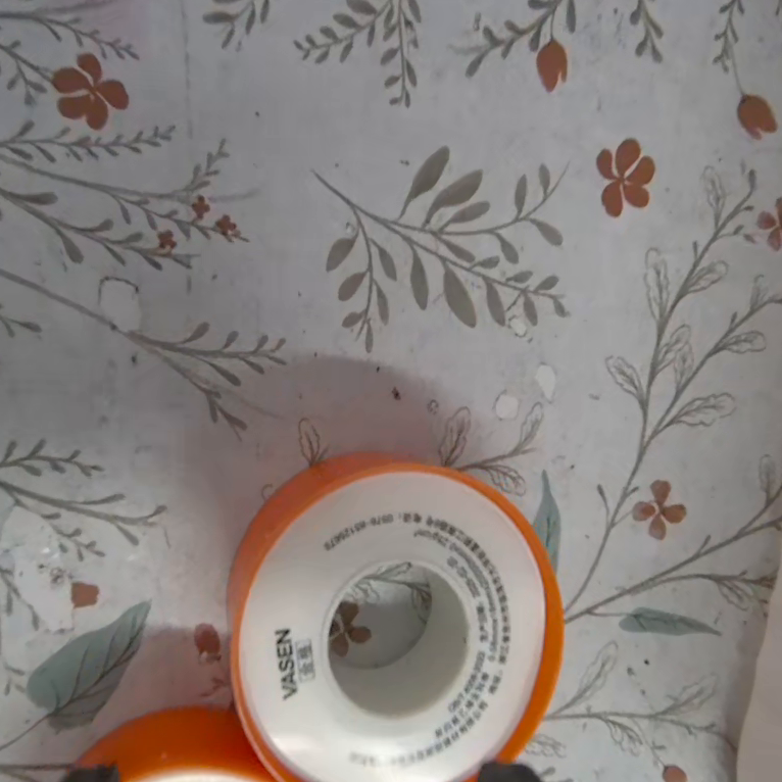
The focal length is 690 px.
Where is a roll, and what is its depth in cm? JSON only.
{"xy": [394, 596], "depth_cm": 16.5}
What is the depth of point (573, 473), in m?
0.17
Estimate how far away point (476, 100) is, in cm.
15.7
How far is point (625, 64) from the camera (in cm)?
16.2
